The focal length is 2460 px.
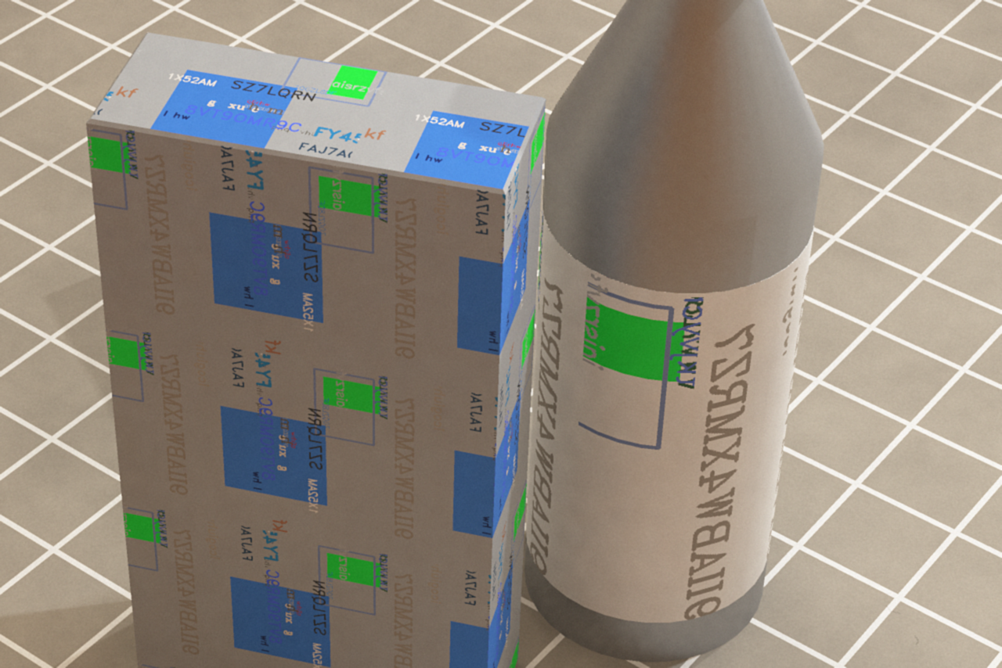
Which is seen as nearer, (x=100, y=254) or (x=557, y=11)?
(x=100, y=254)

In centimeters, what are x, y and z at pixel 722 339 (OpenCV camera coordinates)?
(5.2, 0.1, 57.8)

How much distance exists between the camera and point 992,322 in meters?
0.760

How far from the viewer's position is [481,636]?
590 mm

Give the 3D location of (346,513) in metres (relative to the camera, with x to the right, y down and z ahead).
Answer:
(-0.036, 0.042, 0.575)

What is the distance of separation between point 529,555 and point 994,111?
0.285 metres

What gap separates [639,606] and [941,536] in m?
0.103

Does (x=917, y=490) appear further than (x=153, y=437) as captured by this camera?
Yes

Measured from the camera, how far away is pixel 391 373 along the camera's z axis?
1.784 ft

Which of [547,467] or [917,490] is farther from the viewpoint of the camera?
[917,490]

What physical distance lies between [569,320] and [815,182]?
67mm

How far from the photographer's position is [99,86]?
844 mm

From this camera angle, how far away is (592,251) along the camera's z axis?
57.0 cm

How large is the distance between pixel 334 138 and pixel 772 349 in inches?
5.18

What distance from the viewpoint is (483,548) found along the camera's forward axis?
0.571 m

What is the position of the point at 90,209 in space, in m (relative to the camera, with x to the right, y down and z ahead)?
(-0.132, -0.040, 0.791)

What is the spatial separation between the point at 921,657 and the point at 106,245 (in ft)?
0.819

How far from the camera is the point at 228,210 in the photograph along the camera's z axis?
20.71 inches

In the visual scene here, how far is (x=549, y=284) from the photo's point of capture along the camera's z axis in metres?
0.593

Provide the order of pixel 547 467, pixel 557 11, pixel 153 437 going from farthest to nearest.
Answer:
1. pixel 557 11
2. pixel 547 467
3. pixel 153 437

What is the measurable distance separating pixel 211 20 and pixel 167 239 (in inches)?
14.01

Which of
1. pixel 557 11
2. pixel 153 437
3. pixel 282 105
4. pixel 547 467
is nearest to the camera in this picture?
pixel 282 105

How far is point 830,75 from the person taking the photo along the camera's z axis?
2.831 ft
